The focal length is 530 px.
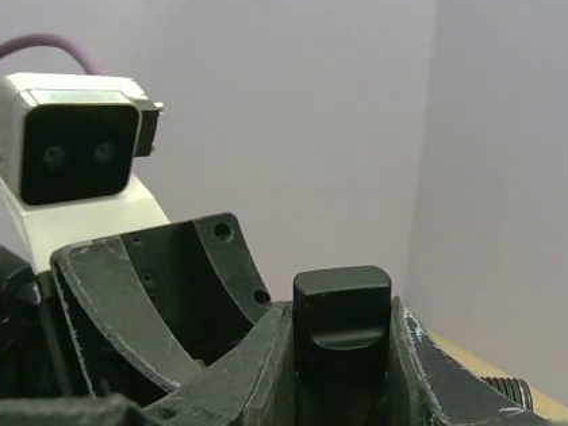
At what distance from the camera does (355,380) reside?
5.04 inches

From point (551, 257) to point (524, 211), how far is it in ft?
0.26

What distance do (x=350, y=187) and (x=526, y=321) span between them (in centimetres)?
34.6

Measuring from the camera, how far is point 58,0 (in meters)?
0.56

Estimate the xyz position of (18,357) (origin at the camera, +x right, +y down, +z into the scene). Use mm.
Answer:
(-119, 66, 249)

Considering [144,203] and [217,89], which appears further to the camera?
[217,89]

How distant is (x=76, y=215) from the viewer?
208mm

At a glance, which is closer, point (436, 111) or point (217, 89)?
point (217, 89)

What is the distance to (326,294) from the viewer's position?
0.13 m

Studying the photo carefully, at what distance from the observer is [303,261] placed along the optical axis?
818 millimetres

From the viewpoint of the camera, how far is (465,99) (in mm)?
815

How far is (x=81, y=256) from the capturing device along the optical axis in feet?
0.60

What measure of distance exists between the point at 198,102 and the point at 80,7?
15.4 cm

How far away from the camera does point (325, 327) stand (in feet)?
0.42

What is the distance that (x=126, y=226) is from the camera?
217 millimetres

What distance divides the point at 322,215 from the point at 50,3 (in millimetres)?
437

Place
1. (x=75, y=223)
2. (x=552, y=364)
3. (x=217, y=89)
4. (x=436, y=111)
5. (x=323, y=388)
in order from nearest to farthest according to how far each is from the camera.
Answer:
(x=323, y=388)
(x=75, y=223)
(x=217, y=89)
(x=552, y=364)
(x=436, y=111)

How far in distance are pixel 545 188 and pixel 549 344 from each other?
23.7 cm

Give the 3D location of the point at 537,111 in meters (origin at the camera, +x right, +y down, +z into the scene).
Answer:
(0.354, -0.143, 0.717)

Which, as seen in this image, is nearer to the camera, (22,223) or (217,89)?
(22,223)

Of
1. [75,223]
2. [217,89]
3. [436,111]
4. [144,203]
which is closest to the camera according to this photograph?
[75,223]

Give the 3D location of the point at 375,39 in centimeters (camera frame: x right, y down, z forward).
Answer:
(13.4, -25.2, 78.3)

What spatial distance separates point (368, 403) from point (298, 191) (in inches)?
25.62
